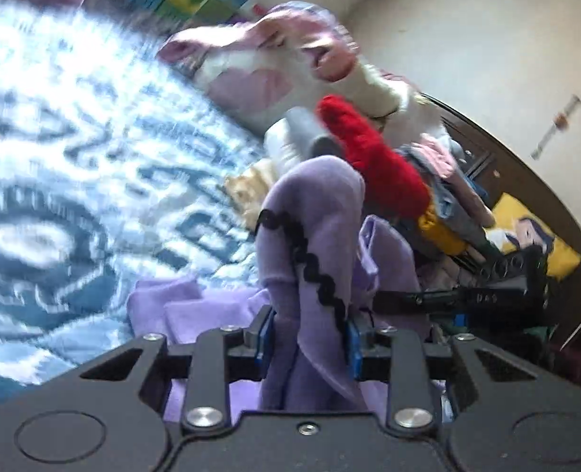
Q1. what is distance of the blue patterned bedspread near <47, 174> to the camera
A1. About 10.4 in

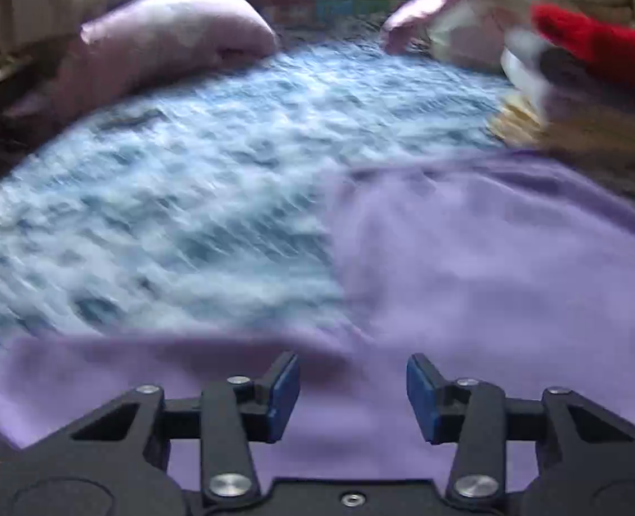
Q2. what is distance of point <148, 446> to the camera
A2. About 2.8 in

